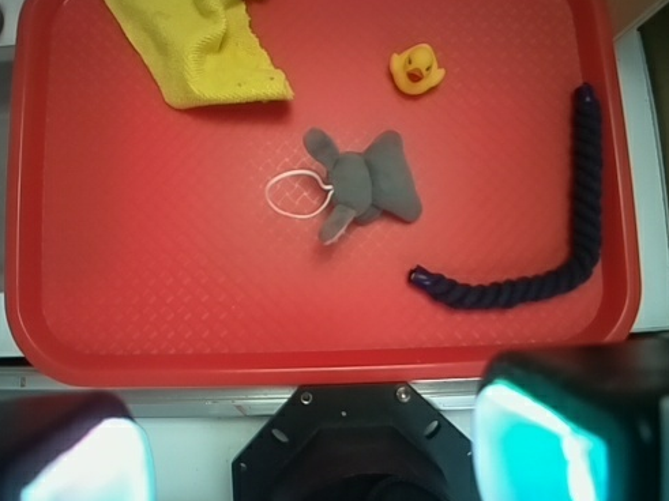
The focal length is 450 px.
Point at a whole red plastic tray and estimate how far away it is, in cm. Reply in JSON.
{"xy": [150, 296], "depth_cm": 28.4}
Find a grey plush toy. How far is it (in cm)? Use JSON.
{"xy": [374, 179], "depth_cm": 26.0}
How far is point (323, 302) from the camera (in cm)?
28.5
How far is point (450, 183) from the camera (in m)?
0.292
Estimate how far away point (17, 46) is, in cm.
28.7
